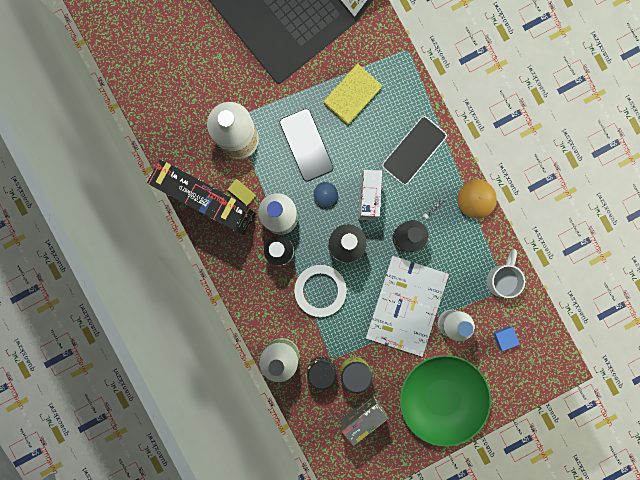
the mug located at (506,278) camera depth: 2.31 m
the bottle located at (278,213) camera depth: 2.01 m
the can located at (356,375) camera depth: 2.18 m
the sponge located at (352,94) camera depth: 2.29 m
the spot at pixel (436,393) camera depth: 2.30 m
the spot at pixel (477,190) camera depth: 2.24 m
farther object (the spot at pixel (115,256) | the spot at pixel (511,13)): The spot at pixel (511,13)
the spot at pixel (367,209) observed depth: 2.14 m
